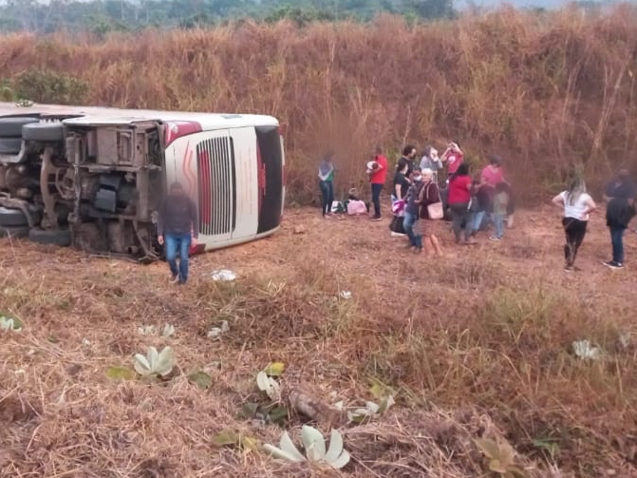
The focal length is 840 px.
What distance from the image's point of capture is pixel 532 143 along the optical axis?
15782 millimetres

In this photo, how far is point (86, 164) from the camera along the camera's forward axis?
908cm

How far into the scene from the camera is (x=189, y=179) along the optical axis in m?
8.93

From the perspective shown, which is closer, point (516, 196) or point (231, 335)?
point (231, 335)

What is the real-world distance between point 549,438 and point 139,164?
545 cm

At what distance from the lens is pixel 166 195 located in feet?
28.6

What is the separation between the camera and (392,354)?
5524 mm

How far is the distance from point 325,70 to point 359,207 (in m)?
5.16

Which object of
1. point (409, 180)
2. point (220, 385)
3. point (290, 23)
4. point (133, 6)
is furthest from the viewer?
point (133, 6)

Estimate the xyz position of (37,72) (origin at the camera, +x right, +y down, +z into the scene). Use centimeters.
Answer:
(-569, -337, 1647)

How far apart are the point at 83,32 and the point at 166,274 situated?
48.4 feet

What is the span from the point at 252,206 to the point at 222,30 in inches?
412

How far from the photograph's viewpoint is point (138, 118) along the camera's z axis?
925 centimetres

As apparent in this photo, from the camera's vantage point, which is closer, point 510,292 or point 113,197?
point 510,292

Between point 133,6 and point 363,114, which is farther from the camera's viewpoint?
point 133,6

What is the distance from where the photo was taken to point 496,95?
16662mm

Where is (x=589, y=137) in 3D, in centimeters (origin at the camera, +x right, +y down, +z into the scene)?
(489, -185, 1570)

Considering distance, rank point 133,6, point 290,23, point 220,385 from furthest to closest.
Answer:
point 133,6 → point 290,23 → point 220,385

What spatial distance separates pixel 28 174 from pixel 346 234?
458 centimetres

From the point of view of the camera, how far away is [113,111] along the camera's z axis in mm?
10661

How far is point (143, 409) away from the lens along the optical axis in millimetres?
3955

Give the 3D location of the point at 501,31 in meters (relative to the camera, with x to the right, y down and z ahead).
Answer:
(3.87, -4.40, 18.13)

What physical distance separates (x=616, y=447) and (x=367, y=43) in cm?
1500
